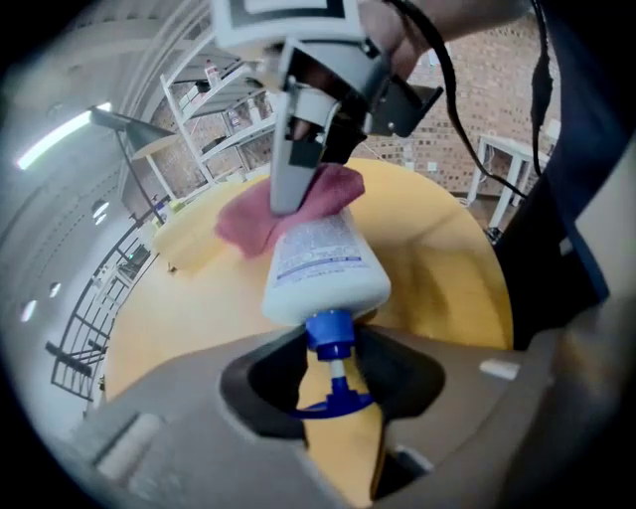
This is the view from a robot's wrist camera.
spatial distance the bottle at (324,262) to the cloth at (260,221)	73 mm.
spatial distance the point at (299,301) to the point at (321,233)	60 mm.
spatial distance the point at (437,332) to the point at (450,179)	1793 mm.
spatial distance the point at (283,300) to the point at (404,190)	265 mm.
